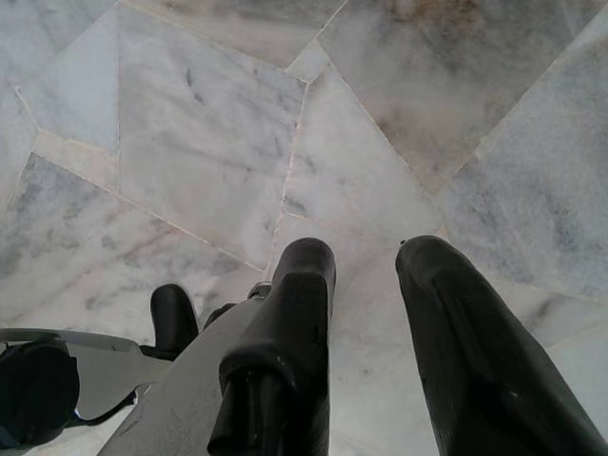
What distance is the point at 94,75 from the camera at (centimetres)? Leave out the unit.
69
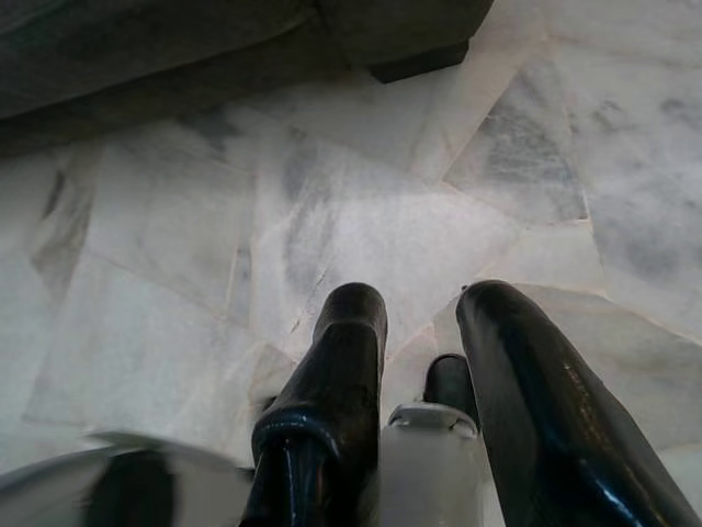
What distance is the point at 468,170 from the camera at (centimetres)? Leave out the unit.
62
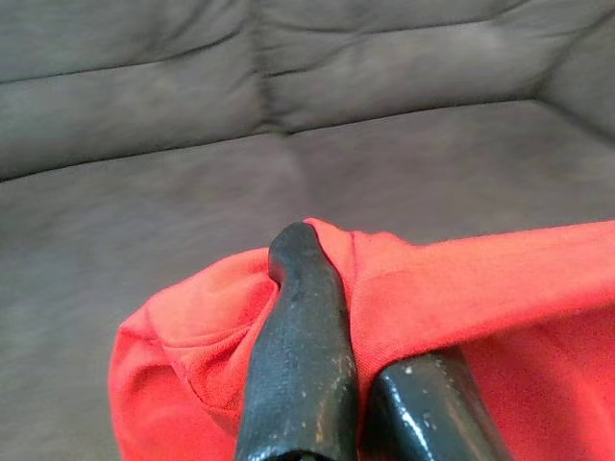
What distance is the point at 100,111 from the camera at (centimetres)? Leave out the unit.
55
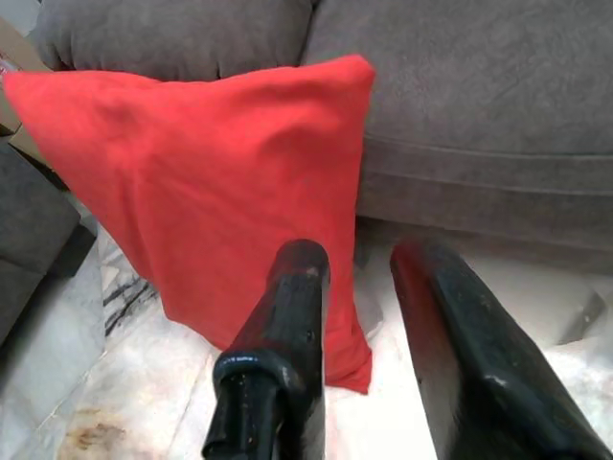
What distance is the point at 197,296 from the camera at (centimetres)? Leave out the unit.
49
